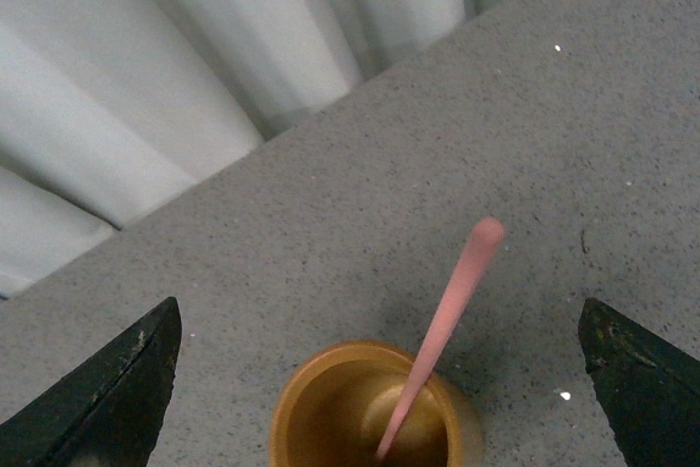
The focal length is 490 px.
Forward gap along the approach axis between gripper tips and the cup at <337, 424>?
Roughly 0.091 m ahead of the tips.

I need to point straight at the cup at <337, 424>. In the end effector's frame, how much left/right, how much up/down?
Move 0.003 m left and 0.166 m down.

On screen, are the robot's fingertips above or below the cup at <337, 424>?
In the 2D image, the robot's fingertips are above the cup at <337, 424>.

